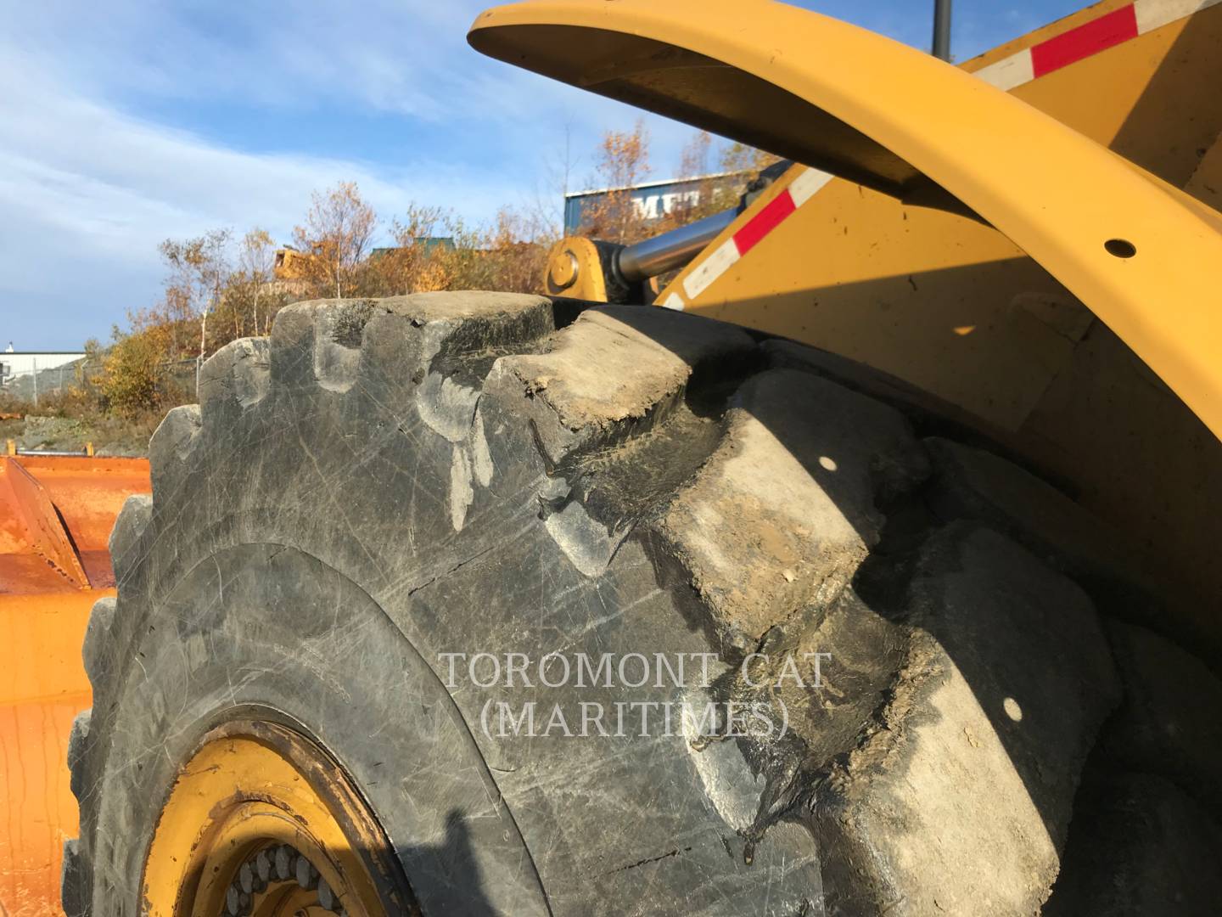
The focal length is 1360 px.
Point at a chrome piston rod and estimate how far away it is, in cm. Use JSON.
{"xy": [671, 247], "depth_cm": 403.2}
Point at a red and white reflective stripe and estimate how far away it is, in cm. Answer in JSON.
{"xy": [749, 235], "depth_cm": 331.7}
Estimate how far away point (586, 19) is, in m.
2.194
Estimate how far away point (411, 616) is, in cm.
224.9
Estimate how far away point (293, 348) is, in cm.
250.7
